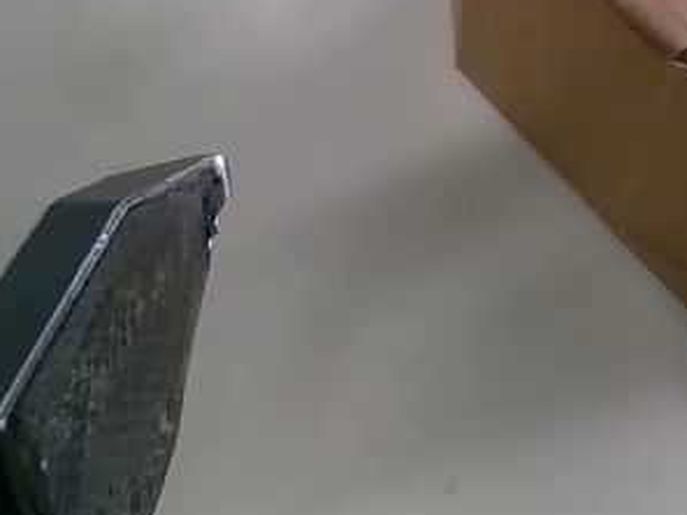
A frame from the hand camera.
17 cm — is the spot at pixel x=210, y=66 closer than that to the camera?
No.

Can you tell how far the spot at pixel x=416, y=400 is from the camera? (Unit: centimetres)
20.8 cm.

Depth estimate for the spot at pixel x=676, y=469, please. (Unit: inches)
7.6 in.

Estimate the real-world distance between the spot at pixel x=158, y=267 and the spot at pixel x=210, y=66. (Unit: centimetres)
17.8 cm.

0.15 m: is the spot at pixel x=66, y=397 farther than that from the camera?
No.

